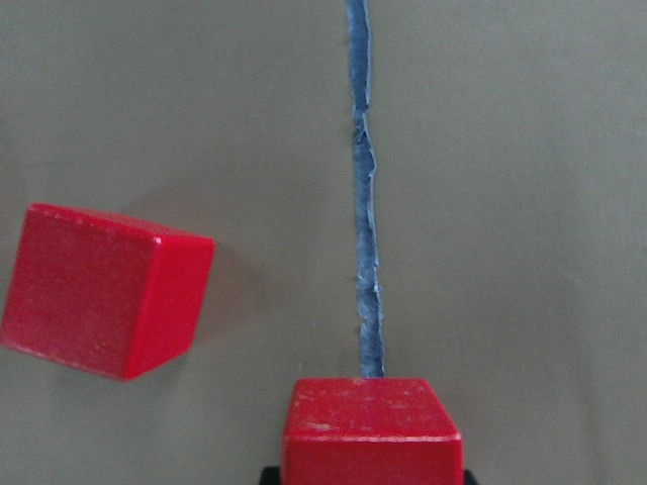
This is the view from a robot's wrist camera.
(1) Where along the depth axis is pixel <327, 310>, counting from the camera? (in m)
Solution: 0.191
(2) Where along the depth axis is pixel <129, 391>, counting from the camera? (in m)
Solution: 0.201
(3) Where along the depth axis is pixel <454, 38>, counting from the camera? (in m)
Solution: 0.186
